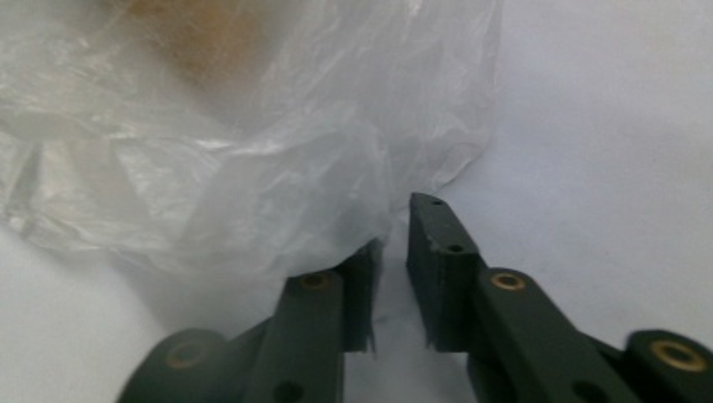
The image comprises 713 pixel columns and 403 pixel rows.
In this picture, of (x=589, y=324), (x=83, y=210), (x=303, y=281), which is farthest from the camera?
(x=83, y=210)

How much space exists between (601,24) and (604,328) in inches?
4.97

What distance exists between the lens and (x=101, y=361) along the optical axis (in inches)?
4.19

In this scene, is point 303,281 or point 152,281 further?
point 152,281

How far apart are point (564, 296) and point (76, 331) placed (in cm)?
14.5

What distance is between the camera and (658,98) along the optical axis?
13.0 centimetres

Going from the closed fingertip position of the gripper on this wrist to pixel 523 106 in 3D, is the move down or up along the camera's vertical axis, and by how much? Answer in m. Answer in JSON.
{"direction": "up", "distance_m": 0.042}

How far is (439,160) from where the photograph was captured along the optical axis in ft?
0.364

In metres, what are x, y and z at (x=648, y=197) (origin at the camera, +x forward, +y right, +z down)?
(0.113, 0.091, -0.001)

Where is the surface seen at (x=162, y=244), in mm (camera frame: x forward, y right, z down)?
(106, -56, 13)

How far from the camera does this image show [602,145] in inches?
4.86

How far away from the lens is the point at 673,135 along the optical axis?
0.122 metres

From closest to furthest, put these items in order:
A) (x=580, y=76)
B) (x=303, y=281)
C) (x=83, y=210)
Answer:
(x=303, y=281) → (x=83, y=210) → (x=580, y=76)

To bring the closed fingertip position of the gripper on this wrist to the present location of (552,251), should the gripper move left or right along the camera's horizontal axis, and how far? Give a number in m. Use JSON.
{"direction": "right", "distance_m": 0.050}

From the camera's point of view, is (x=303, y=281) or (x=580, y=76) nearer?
(x=303, y=281)

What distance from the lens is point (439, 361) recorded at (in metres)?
0.097

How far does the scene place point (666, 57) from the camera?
5.47 inches

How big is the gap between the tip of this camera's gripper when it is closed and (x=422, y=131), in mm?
32

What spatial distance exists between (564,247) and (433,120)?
5.6 cm

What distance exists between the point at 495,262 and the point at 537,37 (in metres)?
0.102

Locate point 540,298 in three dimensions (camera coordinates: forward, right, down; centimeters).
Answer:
(6.3, 3.2, 1.7)

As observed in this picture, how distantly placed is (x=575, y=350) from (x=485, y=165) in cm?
7.6

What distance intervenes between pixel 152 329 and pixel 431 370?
3.25 inches

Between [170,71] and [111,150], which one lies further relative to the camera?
[170,71]

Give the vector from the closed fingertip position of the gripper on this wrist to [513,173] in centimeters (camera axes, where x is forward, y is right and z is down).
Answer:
(1.0, 4.4, -1.6)

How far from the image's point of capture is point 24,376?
4.21 inches

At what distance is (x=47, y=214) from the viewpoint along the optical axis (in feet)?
0.388
